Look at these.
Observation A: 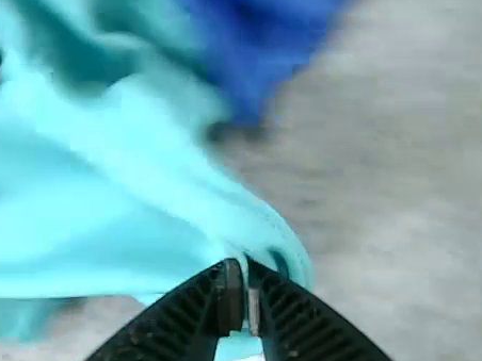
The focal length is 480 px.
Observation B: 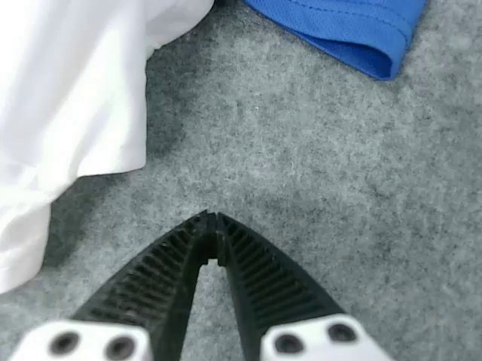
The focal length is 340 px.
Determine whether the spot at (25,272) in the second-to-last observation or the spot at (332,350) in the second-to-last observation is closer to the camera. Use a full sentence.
Comparing how far the spot at (25,272) in the second-to-last observation and the spot at (332,350) in the second-to-last observation are from the camera, the nearer is the spot at (332,350) in the second-to-last observation.
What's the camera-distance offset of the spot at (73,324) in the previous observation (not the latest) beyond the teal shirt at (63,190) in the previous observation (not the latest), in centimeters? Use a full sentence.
Relative to the camera, the spot at (73,324) in the previous observation (not the latest) is deeper than the teal shirt at (63,190) in the previous observation (not the latest) by 3.0 cm.
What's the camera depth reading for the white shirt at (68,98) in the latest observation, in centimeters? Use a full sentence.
The range from the camera to the white shirt at (68,98) in the latest observation is 12.4 cm.
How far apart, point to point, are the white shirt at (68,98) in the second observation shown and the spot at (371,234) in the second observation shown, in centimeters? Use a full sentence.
As the crow flies, the white shirt at (68,98) in the second observation shown to the spot at (371,234) in the second observation shown is 12.7 cm.
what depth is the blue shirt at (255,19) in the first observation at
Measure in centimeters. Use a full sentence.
Measured from the camera, the blue shirt at (255,19) in the first observation is 20.4 cm away.
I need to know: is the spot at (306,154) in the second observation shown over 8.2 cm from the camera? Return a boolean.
true
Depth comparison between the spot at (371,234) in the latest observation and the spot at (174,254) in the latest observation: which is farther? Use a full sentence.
Of the two, the spot at (371,234) in the latest observation and the spot at (174,254) in the latest observation, the farther is the spot at (371,234) in the latest observation.
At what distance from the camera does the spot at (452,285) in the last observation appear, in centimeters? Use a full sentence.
The scene depth at the spot at (452,285) in the last observation is 13.7 cm.
